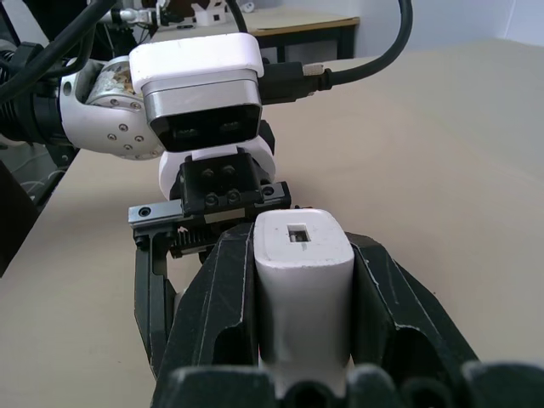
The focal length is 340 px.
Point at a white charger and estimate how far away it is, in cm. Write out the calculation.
Location: (302, 289)
Endpoints: (259, 301), (349, 301)
Apparent size = 349 - 259 = 90 px
Physical size ≈ 1.9 cm
Depth = focal length · physical size / apparent size = 340 · 1.9 / 90 = 7.2 cm
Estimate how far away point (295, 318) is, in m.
0.071
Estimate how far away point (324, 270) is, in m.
0.068
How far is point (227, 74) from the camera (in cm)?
11.5
